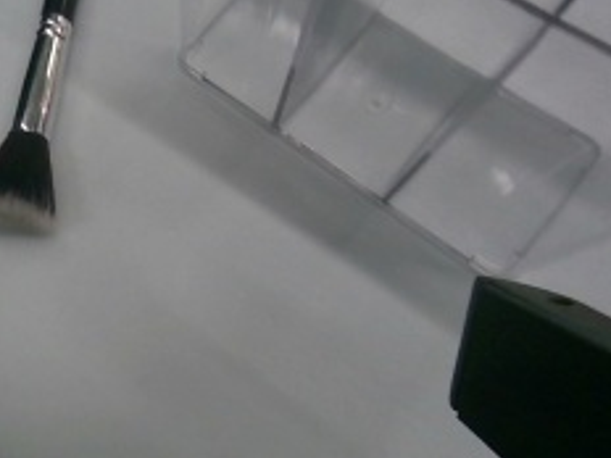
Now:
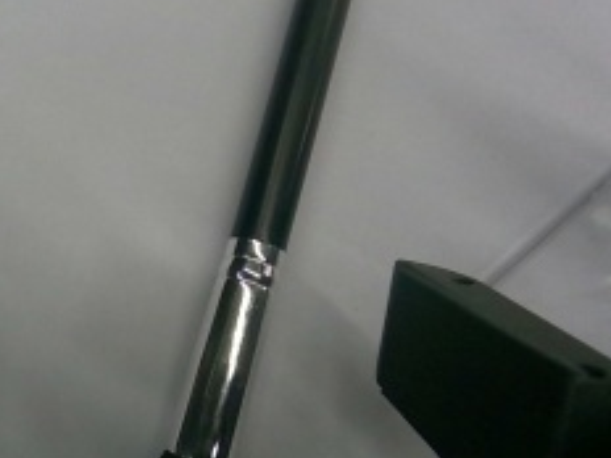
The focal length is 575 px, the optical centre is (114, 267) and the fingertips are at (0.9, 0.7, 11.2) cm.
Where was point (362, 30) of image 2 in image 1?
out of view
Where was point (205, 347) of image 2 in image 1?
[31, 71]
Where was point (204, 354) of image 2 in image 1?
[30, 74]
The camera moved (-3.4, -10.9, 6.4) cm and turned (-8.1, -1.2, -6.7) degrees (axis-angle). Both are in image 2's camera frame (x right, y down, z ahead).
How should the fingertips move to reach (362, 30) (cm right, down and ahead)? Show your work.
Match in image 1: out of view, so can't triangulate
Depth ≈ 13.2 cm
Right of the camera = (x - centre x) × depth / focal length = (362 - 114) × 13.2 / 575 = 5.7 cm
Down from the camera = (y - centre y) × depth / focal length = (30 - 267) × 13.2 / 575 = -5.4 cm
Offset = (right, down, depth) - fingertips = (5.7, -5.4, 13.2) - (0.9, 0.7, 11.2) = (4.8, -6.1, 2.0) cm
Between the fingers? no
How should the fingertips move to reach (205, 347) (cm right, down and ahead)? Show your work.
Match in image 1: (31, 71)
Lens distortion: small
Corrected for the turn = (31, 71) rotated by (8.1, 1.2, 6.7) degrees = (68, -33)
Parallax in y = -33 - 347 = -380 px
Pixels from centre = -33 - 267 = -300 px
Depth = (focal length × move down - pixels from centre × move ahead) / parallax = (575 × (-10.9) - (-300) × 6.4) / (-380) = (-6267.5 - (-1920)) / (-380) = -4347.5 / (-380) = 11.4 cm
Right of the camera = (x - centre x) × depth / focal length = (205 - 114) × 11.4 / 575 = 1.8 cm
Down from the camera = (y - centre y) × depth / focal length = (347 - 267) × 11.4 / 575 = 1.6 cm
Offset = (right, down, depth) - fingertips = (1.8, 1.6, 11.4) - (0.9, 0.7, 11.2) = (0.9, 0.9, 0.2) cm
Between the fingers? yes
